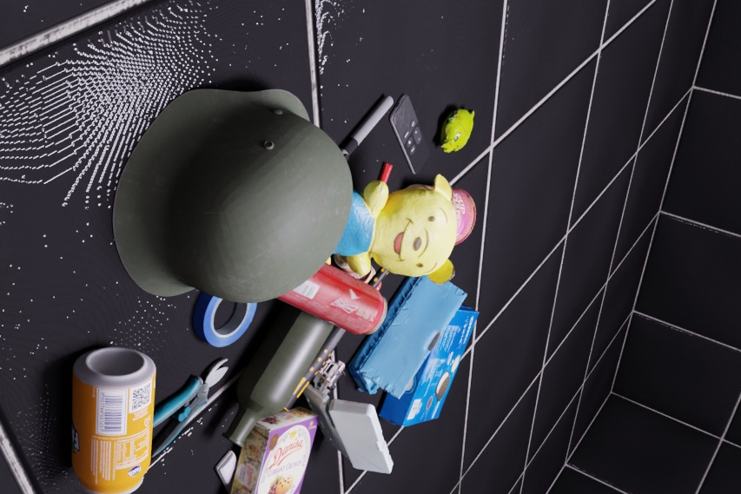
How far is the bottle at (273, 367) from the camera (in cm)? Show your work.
Edges: (309, 314), (232, 442)
True size: about 19.6 cm
Apparent size = sqrt((309 - 232)^2 + (442 - 314)^2) = 149 px
Focal length: about 800 px
Depth = focal length * true size / apparent size = 800 * 19.6 / 149 = 105.2 cm
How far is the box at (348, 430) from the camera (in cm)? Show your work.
Edges: (308, 386), (390, 473)
True size: about 18.3 cm
Apparent size = sqrt((390 - 308)^2 + (473 - 386)^2) = 120 px
Depth = focal length * true size / apparent size = 800 * 18.3 / 120 = 122.0 cm
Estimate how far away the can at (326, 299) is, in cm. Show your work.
Edges: (278, 298), (386, 310)
True size: about 13.7 cm
Apparent size = sqrt((386 - 278)^2 + (310 - 298)^2) = 109 px
Depth = focal length * true size / apparent size = 800 * 13.7 / 109 = 100.6 cm
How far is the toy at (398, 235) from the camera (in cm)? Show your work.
Edges: (336, 255), (451, 254)
True size: about 15.0 cm
Apparent size = sqrt((451 - 336)^2 + (255 - 254)^2) = 115 px
Depth = focal length * true size / apparent size = 800 * 15.0 / 115 = 104.3 cm
